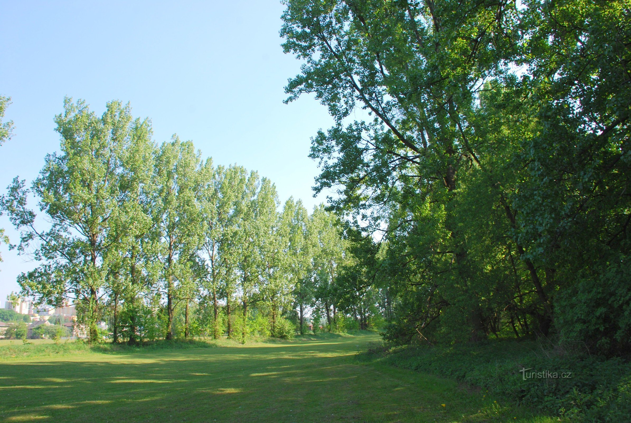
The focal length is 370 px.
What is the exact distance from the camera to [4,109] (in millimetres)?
16953

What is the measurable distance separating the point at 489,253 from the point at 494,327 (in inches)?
203

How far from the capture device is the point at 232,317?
129ft

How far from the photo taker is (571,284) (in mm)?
9055

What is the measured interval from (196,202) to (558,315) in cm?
3183

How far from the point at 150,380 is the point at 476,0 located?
14387 millimetres

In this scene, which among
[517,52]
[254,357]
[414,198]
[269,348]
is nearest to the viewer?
[517,52]

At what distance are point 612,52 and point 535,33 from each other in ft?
9.15

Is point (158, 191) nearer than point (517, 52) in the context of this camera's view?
No

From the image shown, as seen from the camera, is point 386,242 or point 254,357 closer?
point 386,242

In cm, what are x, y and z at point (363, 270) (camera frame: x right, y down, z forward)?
(208, 253, 1592)

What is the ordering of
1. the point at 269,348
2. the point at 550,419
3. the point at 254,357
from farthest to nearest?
1. the point at 269,348
2. the point at 254,357
3. the point at 550,419

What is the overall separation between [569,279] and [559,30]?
19.4 ft

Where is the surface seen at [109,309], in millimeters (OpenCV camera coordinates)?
(-16114, 7629, 28828)

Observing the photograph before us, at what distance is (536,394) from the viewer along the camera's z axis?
6543 mm

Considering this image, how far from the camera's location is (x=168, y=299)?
32.7m

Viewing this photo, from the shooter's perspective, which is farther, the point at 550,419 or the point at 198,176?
the point at 198,176

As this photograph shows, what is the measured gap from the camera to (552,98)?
7.85 meters

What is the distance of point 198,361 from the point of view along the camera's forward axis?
66.7 ft

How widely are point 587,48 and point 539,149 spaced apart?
2010 mm

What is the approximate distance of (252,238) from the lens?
1593 inches

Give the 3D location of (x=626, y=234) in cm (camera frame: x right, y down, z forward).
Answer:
(639, 48, 756)

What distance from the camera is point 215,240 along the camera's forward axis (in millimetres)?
37812
